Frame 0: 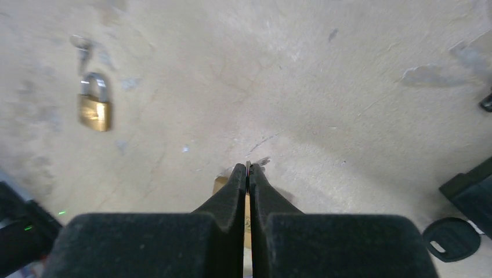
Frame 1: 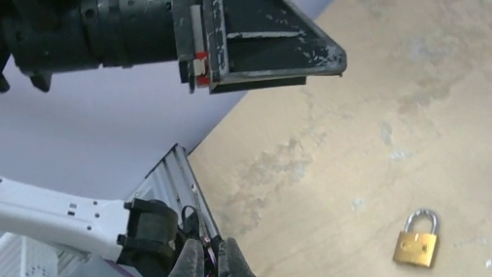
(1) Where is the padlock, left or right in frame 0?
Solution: Left
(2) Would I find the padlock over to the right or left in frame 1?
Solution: Right
